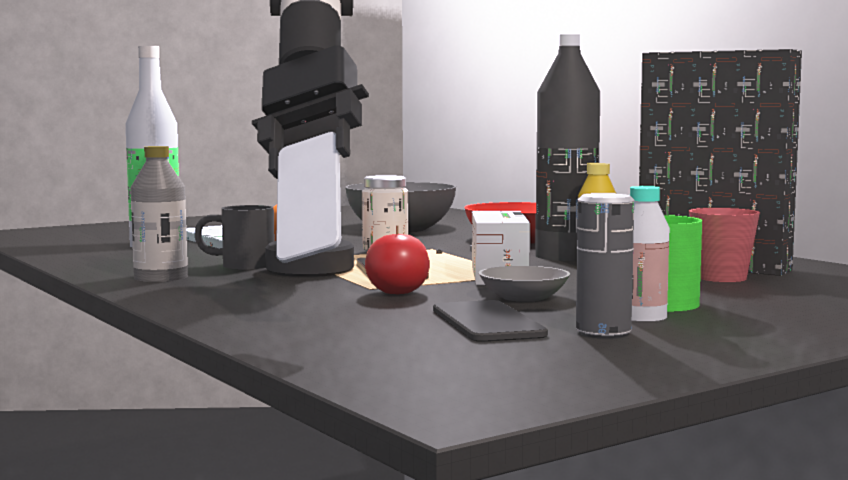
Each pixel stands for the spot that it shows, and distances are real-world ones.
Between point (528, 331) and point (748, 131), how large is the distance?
525 mm

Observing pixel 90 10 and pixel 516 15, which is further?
pixel 90 10

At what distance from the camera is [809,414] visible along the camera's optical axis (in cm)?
155.1

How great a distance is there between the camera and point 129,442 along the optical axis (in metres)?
3.414

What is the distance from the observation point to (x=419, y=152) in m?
2.296

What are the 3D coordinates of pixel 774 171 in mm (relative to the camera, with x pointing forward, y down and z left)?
(1381, -86, -441)

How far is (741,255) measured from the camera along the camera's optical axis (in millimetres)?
1341

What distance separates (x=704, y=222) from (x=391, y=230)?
449mm

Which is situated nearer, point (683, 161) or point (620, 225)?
point (620, 225)

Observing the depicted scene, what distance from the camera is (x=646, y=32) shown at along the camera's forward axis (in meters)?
1.748

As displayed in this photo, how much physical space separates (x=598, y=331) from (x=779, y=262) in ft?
1.506

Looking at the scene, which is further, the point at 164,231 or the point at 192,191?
the point at 192,191

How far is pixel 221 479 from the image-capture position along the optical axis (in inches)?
121.49

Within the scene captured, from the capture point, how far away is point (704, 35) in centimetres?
165.3

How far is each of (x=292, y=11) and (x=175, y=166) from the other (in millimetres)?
534

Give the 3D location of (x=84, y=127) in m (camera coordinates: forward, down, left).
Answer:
(3.643, -0.374, 1.128)

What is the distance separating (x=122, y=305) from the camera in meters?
1.208
